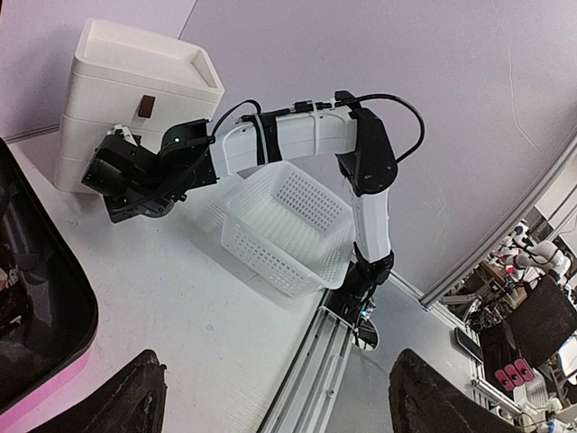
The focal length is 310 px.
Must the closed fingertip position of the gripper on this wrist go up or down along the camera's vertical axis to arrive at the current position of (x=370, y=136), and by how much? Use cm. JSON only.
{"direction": "up", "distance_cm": 14.2}

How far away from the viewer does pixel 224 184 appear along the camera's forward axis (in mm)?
767

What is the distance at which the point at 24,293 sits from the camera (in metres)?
0.270

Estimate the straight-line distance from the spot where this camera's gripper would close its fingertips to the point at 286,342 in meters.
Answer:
0.443

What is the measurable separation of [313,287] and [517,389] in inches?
60.05

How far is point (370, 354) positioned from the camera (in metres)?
0.562

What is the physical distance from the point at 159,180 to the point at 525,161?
79.7cm

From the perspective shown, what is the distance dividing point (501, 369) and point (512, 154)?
120.4 cm

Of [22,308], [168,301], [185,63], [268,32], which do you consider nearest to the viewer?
[22,308]

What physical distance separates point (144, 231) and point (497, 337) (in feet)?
5.555

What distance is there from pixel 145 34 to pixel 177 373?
0.605 m

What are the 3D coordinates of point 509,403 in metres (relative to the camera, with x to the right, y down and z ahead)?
(0.668, 0.559, 0.602)

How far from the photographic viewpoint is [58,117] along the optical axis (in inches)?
23.19

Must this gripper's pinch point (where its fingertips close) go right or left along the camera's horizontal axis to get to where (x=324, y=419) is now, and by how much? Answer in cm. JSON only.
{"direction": "right", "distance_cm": 6.8}

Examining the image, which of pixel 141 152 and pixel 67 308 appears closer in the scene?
pixel 67 308

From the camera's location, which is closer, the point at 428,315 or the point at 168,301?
the point at 168,301

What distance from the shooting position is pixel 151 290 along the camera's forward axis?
439mm

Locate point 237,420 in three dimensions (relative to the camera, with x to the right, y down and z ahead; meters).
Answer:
(-0.059, 0.283, 0.350)

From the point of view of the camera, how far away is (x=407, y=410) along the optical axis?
79 millimetres

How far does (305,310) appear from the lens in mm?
584

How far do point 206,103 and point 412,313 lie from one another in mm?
710

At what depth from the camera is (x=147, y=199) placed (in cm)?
35.0

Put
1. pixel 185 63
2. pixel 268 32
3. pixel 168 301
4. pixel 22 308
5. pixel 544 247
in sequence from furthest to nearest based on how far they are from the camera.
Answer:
pixel 544 247, pixel 268 32, pixel 185 63, pixel 168 301, pixel 22 308

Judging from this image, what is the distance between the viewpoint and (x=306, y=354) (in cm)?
49.6

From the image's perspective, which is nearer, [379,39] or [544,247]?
[379,39]

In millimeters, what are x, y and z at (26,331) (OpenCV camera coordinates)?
(-302, 142, 259)

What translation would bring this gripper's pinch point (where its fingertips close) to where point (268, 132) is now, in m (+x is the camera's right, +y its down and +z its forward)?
(-0.014, -0.143, 0.249)
